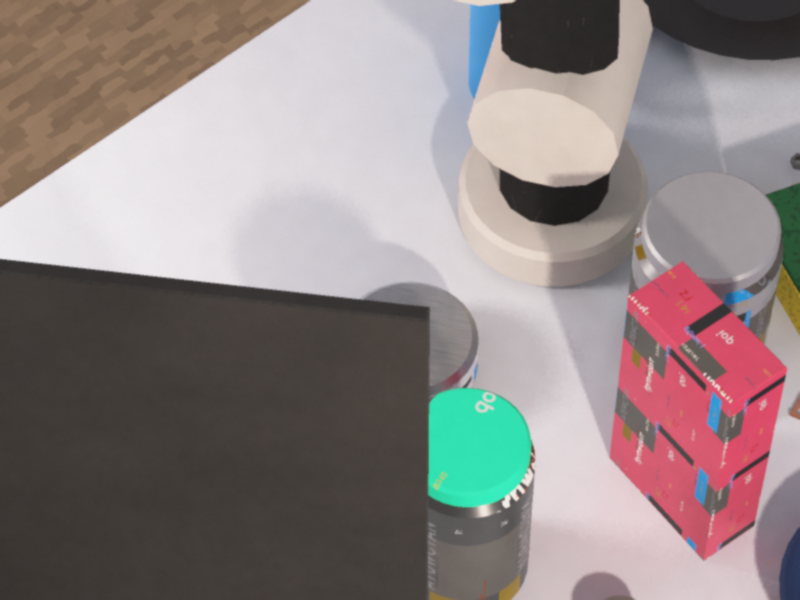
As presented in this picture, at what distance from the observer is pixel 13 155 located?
2696 mm

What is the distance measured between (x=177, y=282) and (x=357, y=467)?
0.498 ft

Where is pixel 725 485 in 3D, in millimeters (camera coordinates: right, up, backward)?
(184, -105, -1541)

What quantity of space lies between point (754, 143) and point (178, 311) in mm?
685

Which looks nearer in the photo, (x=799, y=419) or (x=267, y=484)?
(x=267, y=484)

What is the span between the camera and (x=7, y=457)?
1.316 m

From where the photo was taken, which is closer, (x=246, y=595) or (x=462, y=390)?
(x=246, y=595)

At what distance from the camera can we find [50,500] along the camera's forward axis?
4.415ft

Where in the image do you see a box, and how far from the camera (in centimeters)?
[695, 409], 150.5 centimeters

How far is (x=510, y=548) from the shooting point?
1.532 meters

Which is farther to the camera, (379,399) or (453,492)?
(453,492)

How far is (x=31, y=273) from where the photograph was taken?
3.874 ft

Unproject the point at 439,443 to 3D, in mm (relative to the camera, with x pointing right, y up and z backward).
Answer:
(22, -78, -1487)

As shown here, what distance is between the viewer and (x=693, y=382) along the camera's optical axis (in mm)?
1488

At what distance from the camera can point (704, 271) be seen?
61.93 inches

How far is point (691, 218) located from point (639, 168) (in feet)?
0.449

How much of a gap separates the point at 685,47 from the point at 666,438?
1.198 feet

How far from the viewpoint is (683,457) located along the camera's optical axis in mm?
1553
